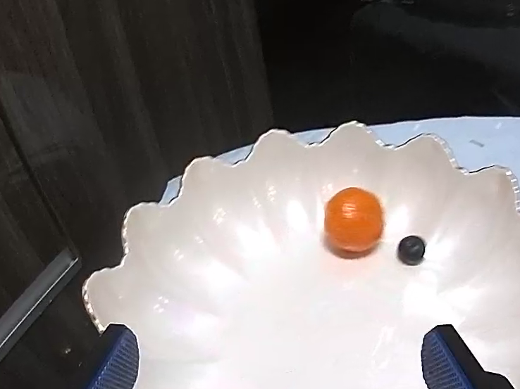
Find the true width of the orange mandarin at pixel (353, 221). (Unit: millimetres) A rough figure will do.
42 mm

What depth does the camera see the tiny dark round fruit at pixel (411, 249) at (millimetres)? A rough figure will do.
293 mm

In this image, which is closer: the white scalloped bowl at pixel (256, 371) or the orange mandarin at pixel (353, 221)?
the white scalloped bowl

